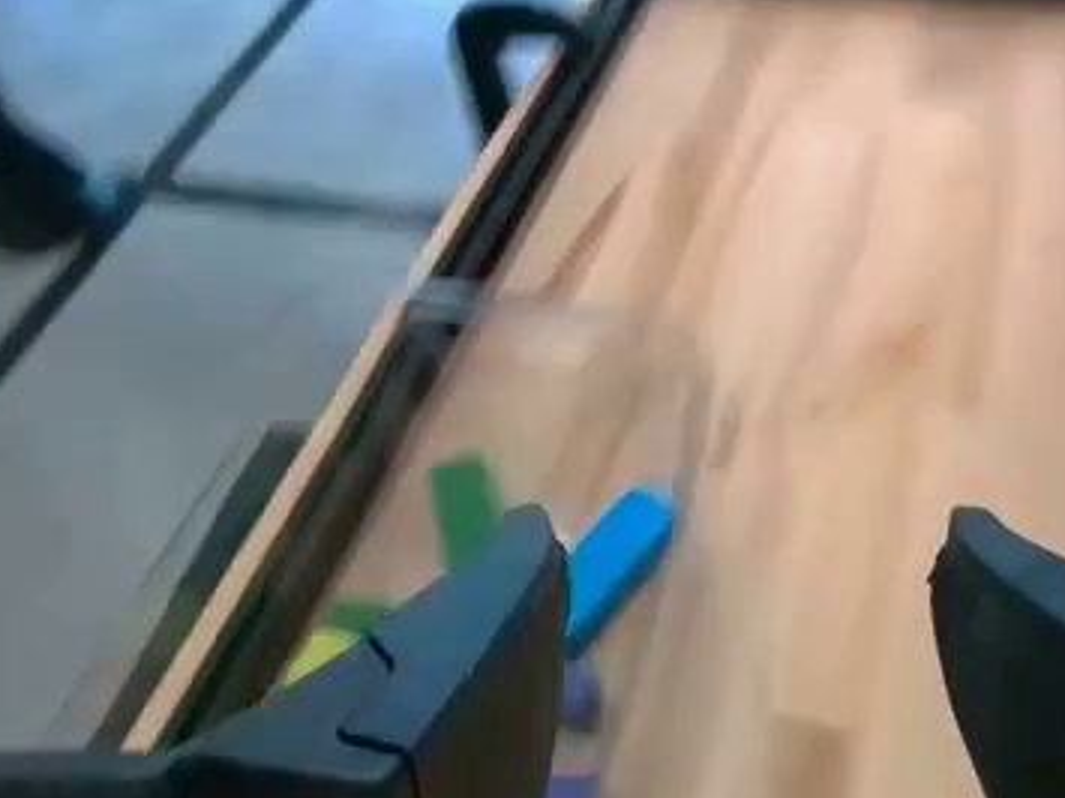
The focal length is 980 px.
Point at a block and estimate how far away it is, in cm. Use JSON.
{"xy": [619, 550], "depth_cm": 38.2}
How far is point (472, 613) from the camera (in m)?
0.078
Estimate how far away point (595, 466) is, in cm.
43.1
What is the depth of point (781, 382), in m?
0.446
